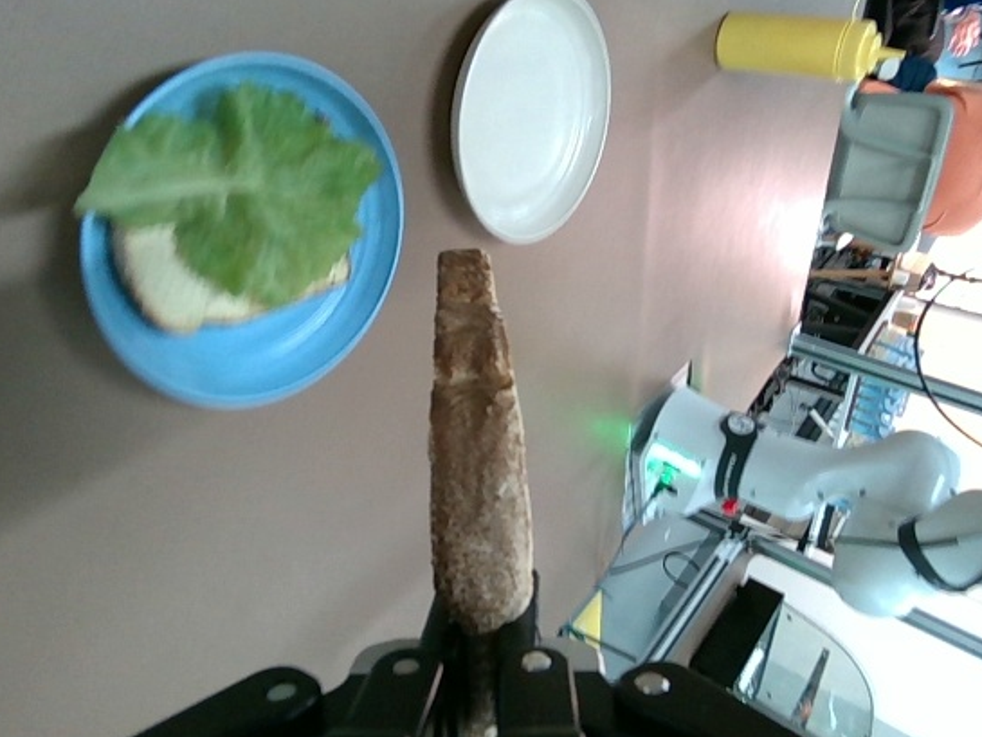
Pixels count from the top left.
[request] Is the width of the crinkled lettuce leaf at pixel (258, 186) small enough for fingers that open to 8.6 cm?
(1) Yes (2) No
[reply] (2) No
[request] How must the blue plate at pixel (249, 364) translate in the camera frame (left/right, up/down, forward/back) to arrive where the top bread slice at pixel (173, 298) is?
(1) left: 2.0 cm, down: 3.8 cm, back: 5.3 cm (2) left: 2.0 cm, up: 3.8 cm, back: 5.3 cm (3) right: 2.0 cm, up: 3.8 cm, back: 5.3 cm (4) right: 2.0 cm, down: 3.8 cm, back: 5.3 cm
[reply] (2) left: 2.0 cm, up: 3.8 cm, back: 5.3 cm
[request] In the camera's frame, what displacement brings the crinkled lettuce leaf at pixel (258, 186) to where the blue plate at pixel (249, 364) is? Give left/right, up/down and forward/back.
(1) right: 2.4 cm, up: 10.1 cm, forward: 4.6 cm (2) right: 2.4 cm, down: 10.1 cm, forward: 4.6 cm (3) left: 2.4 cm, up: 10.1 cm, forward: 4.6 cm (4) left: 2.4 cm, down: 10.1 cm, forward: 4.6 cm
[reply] (4) left: 2.4 cm, down: 10.1 cm, forward: 4.6 cm
